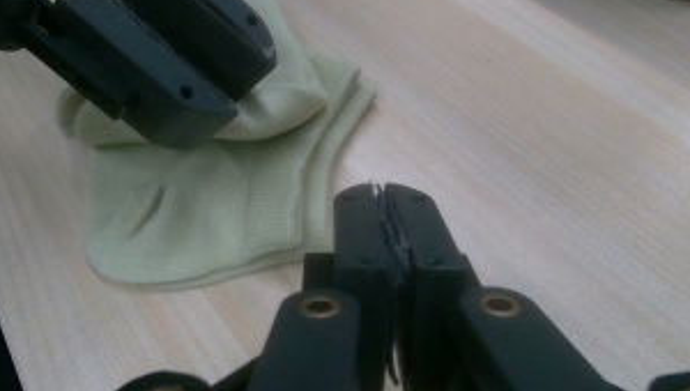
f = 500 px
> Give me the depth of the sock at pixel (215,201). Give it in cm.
Roughly 15.9 cm
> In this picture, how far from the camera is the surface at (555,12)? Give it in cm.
Roughly 19.0 cm
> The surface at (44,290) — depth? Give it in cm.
Roughly 14.7 cm
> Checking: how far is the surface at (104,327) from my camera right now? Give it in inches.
Roughly 5.5 in
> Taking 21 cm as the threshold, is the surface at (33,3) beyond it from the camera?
No
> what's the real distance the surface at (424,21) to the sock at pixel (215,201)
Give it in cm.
Roughly 10.6 cm
